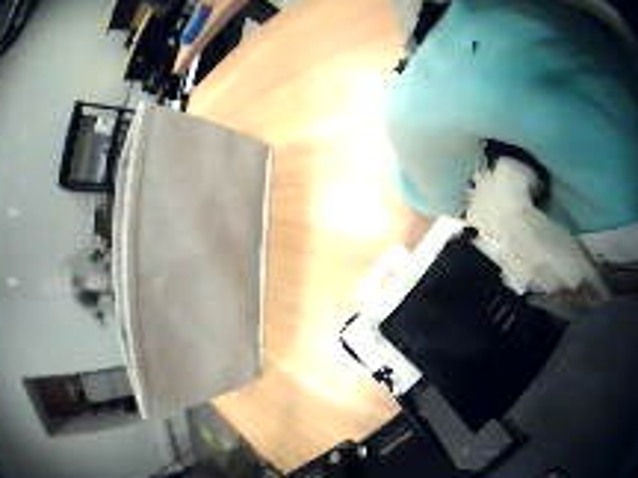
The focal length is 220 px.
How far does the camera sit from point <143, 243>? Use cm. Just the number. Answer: 15.6
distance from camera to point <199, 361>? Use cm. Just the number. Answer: 19.9
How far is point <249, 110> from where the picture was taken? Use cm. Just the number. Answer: 31.5
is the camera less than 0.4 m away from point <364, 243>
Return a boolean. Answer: True
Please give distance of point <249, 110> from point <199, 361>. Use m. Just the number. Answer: 0.357
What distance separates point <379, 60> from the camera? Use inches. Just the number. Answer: 7.2
